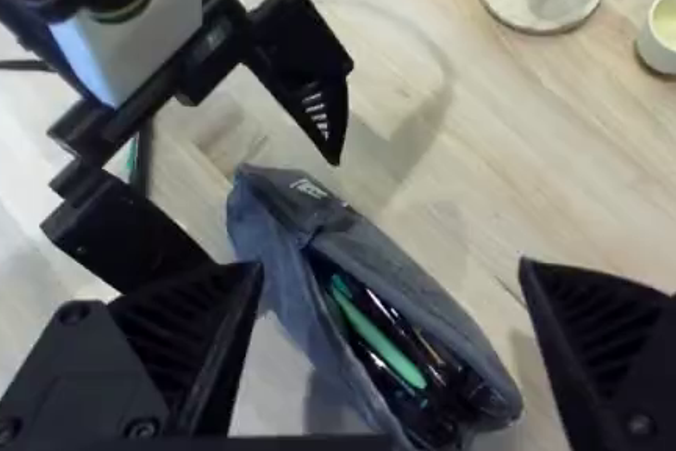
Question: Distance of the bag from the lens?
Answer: 32.8 cm

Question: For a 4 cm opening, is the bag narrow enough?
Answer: no

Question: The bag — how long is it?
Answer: 21.8 cm

